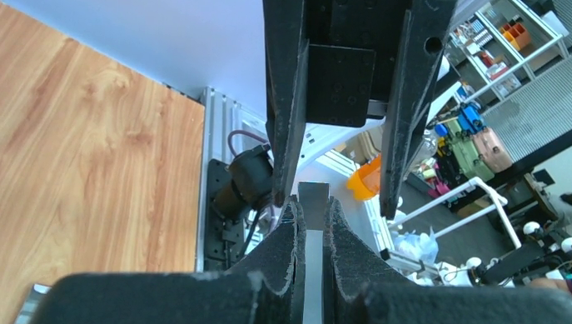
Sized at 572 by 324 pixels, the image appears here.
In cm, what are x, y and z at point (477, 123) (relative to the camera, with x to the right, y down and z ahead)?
(228.0, -45.7, 408.7)

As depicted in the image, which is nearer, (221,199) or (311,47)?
(311,47)

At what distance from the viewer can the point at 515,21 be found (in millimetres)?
3880

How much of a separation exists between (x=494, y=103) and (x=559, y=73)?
28.56 inches

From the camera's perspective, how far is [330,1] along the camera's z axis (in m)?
0.18

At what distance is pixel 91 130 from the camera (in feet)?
1.84

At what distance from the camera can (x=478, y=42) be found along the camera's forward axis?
409.2 cm

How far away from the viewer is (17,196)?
444 mm

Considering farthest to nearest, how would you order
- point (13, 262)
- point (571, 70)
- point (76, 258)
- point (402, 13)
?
1. point (571, 70)
2. point (76, 258)
3. point (13, 262)
4. point (402, 13)

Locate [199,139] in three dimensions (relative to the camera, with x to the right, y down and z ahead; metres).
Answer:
(-0.164, -0.043, 0.709)

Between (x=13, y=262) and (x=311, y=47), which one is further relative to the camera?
(x=13, y=262)

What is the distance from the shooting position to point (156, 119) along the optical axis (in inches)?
26.12

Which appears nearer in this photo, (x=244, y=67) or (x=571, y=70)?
(x=244, y=67)

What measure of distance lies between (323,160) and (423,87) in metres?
0.84

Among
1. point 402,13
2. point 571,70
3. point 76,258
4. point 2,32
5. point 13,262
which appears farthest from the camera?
point 571,70

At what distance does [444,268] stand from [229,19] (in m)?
0.90

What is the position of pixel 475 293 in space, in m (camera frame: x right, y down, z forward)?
(0.018, 0.012, 0.032)

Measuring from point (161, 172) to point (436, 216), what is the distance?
11.668 ft

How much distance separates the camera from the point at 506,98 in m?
4.01

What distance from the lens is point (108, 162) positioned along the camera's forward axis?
54.9 centimetres

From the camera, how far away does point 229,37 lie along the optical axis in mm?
732

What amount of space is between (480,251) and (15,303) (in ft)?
13.84

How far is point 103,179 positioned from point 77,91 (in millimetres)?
160
